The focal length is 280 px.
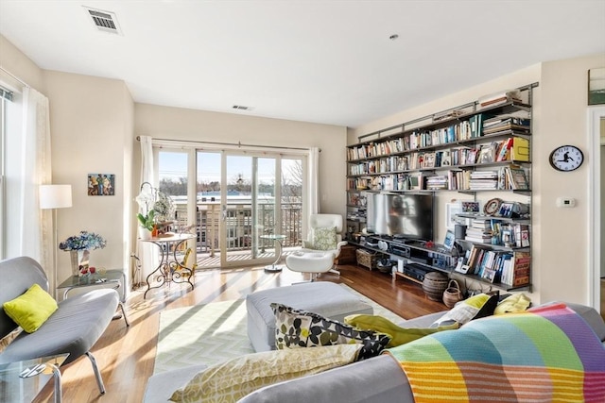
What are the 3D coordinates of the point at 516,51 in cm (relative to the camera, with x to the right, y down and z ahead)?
(193, -135, 248)

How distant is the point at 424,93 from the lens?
11.7ft

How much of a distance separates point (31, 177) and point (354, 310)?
10.3 ft

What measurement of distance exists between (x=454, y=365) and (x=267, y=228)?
4328 mm

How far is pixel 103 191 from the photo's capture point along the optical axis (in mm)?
3158

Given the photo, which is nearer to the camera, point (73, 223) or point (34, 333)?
point (34, 333)

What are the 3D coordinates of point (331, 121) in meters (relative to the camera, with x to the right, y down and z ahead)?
(0.52, -1.46, 5.00)

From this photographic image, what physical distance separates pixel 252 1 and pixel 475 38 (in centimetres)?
181

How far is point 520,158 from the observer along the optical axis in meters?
2.73

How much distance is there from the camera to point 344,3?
6.15 feet

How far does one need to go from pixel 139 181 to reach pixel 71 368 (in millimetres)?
2610

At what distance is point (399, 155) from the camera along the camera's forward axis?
4.29 meters

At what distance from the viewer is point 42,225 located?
270cm

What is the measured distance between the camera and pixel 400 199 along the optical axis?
13.5 ft

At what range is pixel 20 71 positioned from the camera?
254 cm

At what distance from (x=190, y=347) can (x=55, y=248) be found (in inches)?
78.6

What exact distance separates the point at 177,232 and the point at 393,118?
3.87 meters

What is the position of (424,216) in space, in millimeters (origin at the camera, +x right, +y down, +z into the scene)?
(1678, 207, 3781)

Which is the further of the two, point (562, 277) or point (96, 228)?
point (96, 228)

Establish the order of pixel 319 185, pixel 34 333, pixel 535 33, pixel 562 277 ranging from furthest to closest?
pixel 319 185
pixel 562 277
pixel 535 33
pixel 34 333

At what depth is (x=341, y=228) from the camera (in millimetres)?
4672

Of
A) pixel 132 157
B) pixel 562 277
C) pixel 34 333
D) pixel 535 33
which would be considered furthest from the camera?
pixel 132 157

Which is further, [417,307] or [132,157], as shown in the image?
[132,157]
